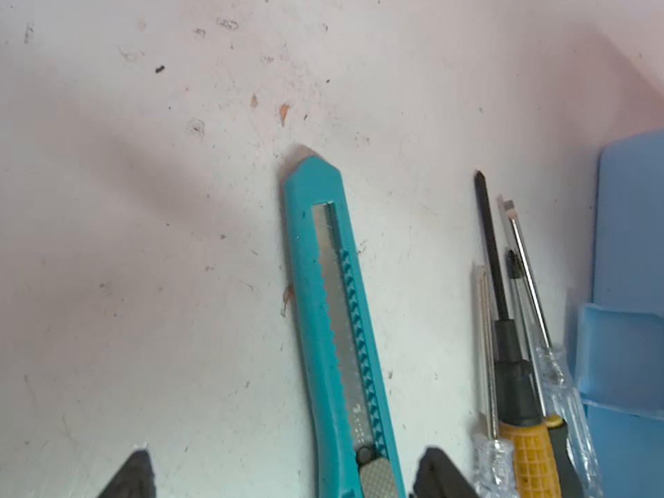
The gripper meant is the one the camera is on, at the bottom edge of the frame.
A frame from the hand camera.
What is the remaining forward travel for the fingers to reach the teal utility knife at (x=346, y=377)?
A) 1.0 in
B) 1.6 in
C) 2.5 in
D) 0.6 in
C) 2.5 in
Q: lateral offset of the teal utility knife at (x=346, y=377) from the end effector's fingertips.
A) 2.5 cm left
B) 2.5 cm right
B) 2.5 cm right
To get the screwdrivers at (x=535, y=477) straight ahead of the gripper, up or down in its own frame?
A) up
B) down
B) down
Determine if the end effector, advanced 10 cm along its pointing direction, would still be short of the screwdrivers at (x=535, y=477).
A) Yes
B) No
B) No
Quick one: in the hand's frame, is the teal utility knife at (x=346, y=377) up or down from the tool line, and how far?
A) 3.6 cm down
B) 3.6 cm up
A) 3.6 cm down
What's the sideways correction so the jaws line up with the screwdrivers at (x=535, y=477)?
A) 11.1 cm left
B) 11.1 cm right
B) 11.1 cm right
